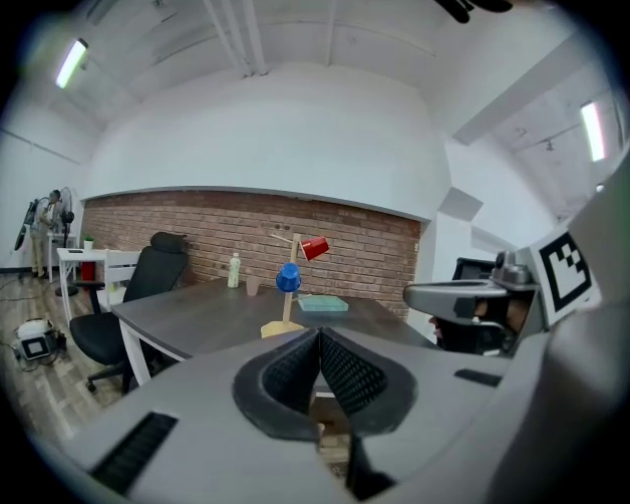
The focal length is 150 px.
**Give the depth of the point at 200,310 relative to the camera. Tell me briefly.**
I'd estimate 502 millimeters.

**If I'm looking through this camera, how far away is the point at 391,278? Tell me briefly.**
It's 1094 millimeters away.

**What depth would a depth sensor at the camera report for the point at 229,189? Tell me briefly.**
It's 998 millimeters away.

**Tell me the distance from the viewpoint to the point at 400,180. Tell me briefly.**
It's about 968 millimeters away.

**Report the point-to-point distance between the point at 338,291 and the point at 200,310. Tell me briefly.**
Somewhere around 864 millimeters.

